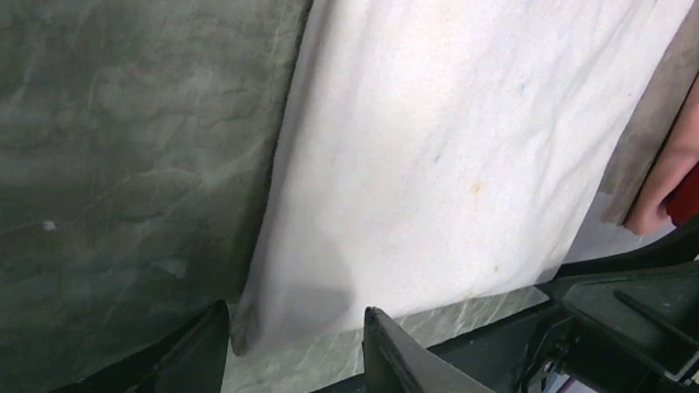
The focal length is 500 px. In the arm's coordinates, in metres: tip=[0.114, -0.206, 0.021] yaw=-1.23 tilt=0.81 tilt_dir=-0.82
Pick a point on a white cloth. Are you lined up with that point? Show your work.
White cloth: pixel (468, 87)
Spot straight below the gripper: (292, 315)
Offset right in the image ≈ 0.076 m
Offset up in the image ≈ 0.054 m
Image right, in the arm's axes = (cos(yaw), sin(yaw)) = (cos(-1.23), sin(-1.23)) = (0.334, -0.942)
Image up, in the arm's axes = (-sin(yaw), cos(yaw)) = (0.942, 0.334)
Move = offset right × image right + offset up × image up = 0.076 × (0.334, -0.942) + 0.054 × (0.942, 0.334) = (0.076, -0.054) m
Target = tip + move = (0.114, -0.206) + (0.076, -0.054) = (0.190, -0.260) m
Length of the move = √(0.076² + (-0.054)²) = 0.093 m
Lined up (within 0.02 m)? 0.093 ≥ 0.02, so no
